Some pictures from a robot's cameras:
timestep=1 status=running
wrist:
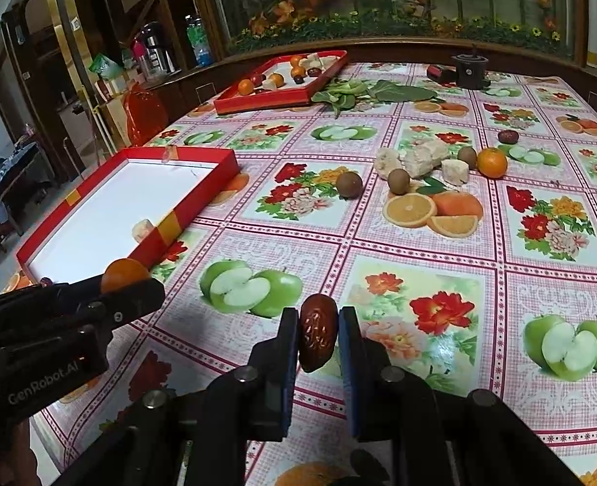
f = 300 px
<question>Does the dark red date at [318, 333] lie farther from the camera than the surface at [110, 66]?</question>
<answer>No.</answer>
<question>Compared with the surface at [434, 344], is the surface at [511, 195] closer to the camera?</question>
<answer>No.</answer>
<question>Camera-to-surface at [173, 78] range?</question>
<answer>137.6 centimeters.</answer>
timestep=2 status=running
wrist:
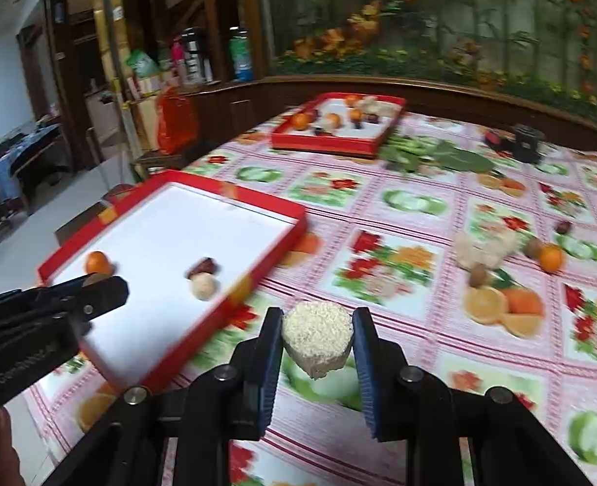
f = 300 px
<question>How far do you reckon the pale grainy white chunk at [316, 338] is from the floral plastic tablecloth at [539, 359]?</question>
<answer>21.2 centimeters.</answer>
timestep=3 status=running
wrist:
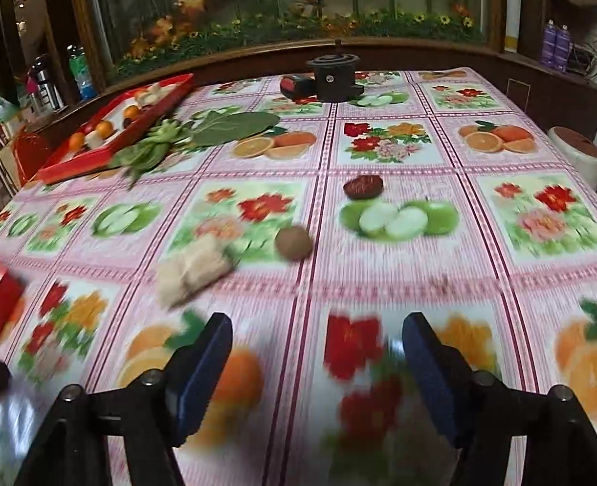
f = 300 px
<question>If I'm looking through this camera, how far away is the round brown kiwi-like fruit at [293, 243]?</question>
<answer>18.1 centimeters.</answer>
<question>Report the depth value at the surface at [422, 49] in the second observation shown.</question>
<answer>106.1 centimeters.</answer>
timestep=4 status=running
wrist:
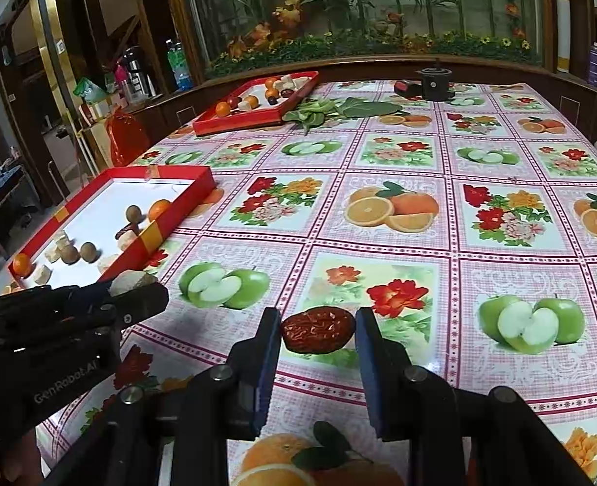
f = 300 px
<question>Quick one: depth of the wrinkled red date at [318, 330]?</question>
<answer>10.6 centimeters.</answer>
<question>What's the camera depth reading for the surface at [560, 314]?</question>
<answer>14.7 centimeters.</answer>
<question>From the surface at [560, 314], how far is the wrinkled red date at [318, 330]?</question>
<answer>18.1 centimeters.</answer>
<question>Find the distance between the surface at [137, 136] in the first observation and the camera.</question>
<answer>135.9 centimeters.</answer>
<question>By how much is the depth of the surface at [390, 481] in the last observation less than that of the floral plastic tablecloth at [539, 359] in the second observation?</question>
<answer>6.6 centimeters.</answer>
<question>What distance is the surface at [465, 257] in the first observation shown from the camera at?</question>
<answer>19.9 centimeters.</answer>
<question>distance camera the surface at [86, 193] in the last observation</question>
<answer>42.5 centimeters.</answer>
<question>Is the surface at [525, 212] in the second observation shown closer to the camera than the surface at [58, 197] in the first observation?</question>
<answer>Yes.</answer>
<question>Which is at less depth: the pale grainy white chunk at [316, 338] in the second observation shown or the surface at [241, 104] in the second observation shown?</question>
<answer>The pale grainy white chunk at [316, 338] in the second observation shown.</answer>
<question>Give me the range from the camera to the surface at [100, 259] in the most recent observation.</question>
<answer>29.9 centimeters.</answer>
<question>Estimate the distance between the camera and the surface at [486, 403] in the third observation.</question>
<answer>5.8 centimeters.</answer>
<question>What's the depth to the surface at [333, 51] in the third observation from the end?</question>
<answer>121.3 centimeters.</answer>
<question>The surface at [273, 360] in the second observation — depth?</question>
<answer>8.9 centimeters.</answer>
